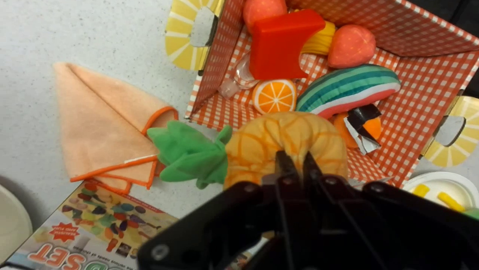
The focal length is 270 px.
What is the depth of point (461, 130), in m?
0.294
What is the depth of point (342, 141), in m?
0.174
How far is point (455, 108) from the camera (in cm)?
29.0
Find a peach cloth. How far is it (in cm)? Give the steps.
Position in the image: (101, 123)
Endpoints: (89, 177), (119, 80)
Span in the image = √((119 − 89)² + (177 − 80)²) = 102 px
Physical span ≈ 13.0 cm
Depth = focal length × physical span / span in the image = 270 × 13.0 / 102 = 34.4 cm
